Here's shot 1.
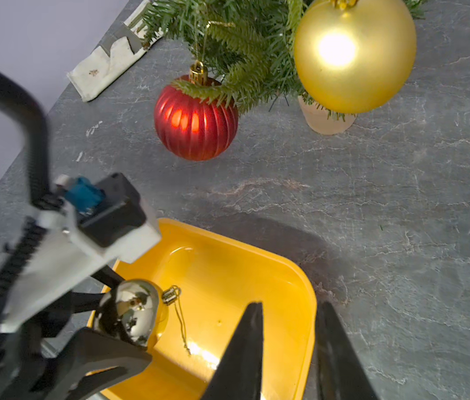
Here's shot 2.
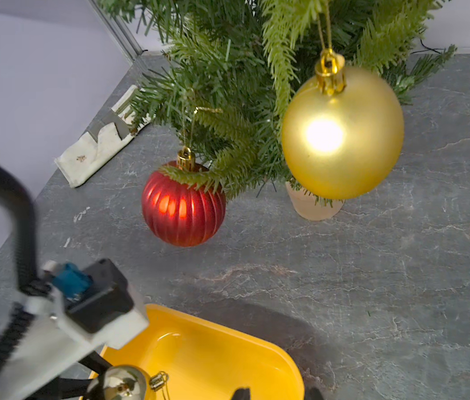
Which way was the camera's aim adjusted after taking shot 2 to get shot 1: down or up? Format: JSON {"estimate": "down"}
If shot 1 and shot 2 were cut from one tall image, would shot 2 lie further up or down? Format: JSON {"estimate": "up"}
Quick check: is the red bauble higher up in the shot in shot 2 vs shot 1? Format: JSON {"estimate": "no"}
